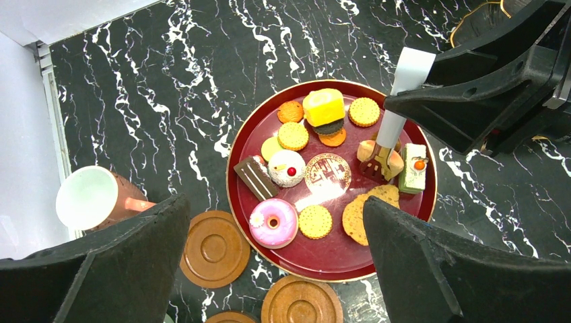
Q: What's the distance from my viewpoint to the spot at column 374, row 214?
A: 131 millimetres
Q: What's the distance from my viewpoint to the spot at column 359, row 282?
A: 401 millimetres
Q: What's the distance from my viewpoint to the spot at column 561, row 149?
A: 424 millimetres
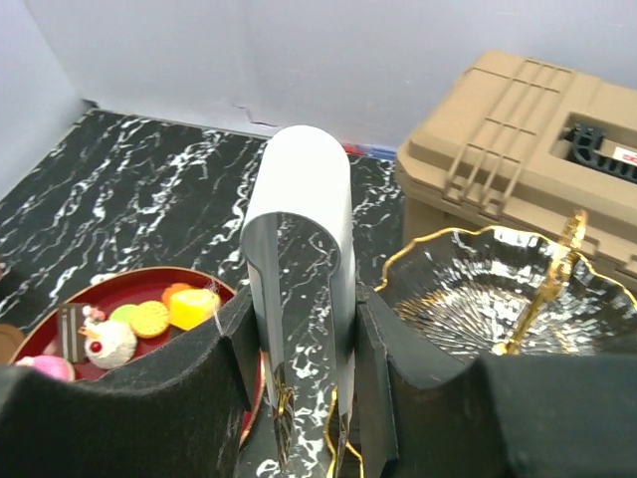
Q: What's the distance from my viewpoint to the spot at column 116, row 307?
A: 570 millimetres
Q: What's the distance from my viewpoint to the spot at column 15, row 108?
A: 768 millimetres
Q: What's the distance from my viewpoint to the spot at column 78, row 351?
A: 521 millimetres
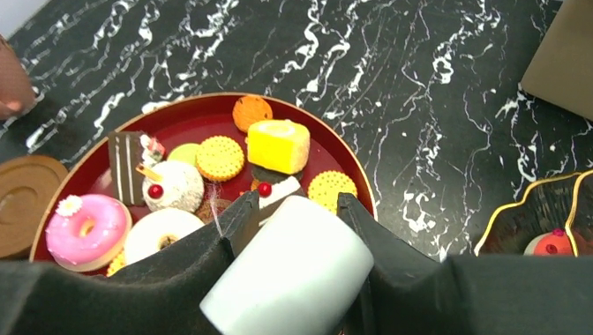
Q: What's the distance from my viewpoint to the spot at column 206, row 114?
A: 429 millimetres
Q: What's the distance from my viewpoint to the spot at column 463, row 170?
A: 380 millimetres
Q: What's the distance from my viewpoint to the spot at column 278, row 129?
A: 360 millimetres
